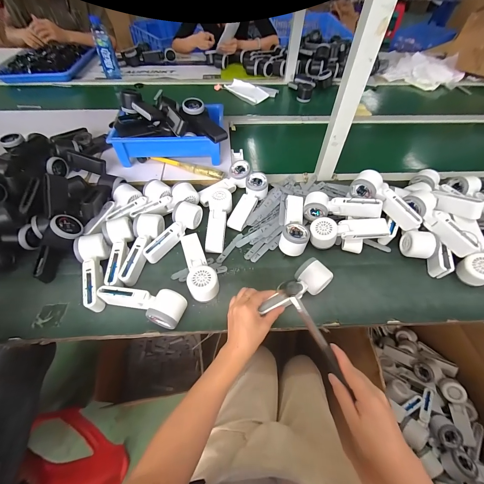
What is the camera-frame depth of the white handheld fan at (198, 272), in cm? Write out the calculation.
Edge pixels: (188, 234), (208, 301)
True size across the line of sight ≈ 14.6 cm
Size in pixels = √((208 − 188)² + (301 − 234)²) = 70 px
Focal length ≈ 240 px
Depth = focal length × true size / size in pixels = 240 × 14.6 / 70 = 50.1 cm
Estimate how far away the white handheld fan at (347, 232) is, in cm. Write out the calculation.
Edge pixels: (309, 232), (389, 233)
True size across the line of sight ≈ 18.1 cm
Size in pixels = √((389 − 309)² + (233 − 232)²) = 80 px
Depth = focal length × true size / size in pixels = 240 × 18.1 / 80 = 54.3 cm
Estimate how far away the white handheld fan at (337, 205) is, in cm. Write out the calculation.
Edge pixels: (303, 206), (382, 203)
True size across the line of sight ≈ 18.7 cm
Size in pixels = √((382 − 303)² + (206 − 203)²) = 79 px
Depth = focal length × true size / size in pixels = 240 × 18.7 / 79 = 56.8 cm
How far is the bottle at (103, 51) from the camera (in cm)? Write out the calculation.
Edge pixels: (96, 15), (114, 79)
True size across the line of sight ≈ 28.8 cm
Size in pixels = √((114 − 96)² + (79 − 15)²) = 66 px
Depth = focal length × true size / size in pixels = 240 × 28.8 / 66 = 104.7 cm
